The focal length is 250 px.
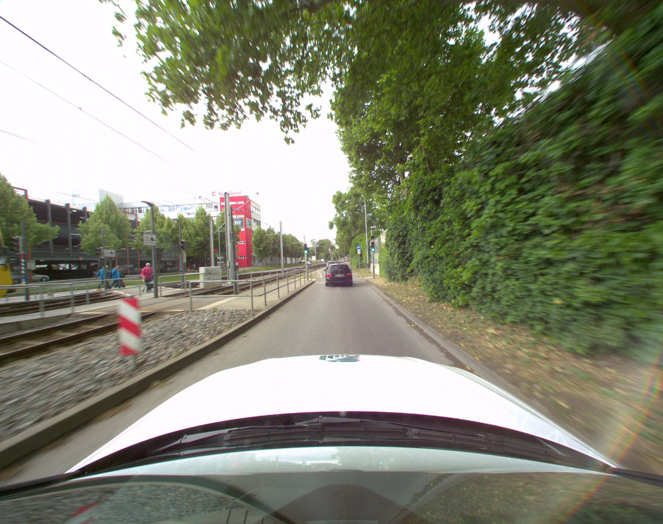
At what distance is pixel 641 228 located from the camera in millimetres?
2393

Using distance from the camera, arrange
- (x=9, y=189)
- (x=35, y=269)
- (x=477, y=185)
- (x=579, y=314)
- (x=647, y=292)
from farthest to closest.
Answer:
(x=9, y=189) → (x=35, y=269) → (x=477, y=185) → (x=579, y=314) → (x=647, y=292)

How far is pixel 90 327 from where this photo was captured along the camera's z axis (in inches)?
268

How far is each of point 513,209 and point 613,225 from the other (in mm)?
1097

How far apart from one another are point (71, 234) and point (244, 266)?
4272cm

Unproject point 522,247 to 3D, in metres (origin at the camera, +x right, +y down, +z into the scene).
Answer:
(2.74, -0.18, 3.64)

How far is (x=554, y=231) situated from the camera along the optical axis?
3186 millimetres

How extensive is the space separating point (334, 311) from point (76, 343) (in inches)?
239

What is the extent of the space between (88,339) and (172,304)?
3.76m

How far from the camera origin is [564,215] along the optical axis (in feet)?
9.62

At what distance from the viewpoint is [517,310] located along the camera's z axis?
387cm

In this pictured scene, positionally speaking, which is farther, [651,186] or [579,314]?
[579,314]

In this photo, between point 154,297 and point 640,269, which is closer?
point 640,269

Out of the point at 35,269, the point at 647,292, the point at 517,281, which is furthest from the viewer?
the point at 35,269

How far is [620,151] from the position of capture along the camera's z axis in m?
2.56

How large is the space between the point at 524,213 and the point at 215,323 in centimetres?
634

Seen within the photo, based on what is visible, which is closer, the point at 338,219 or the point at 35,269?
the point at 35,269

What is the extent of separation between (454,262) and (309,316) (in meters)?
4.11

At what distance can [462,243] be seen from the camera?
4561mm

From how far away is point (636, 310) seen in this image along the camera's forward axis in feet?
8.53

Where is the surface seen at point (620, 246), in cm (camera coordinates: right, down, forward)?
(292, -14, 255)

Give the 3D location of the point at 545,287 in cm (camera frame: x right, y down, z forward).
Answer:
(277, 36, 329)

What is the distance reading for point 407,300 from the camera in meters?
8.53
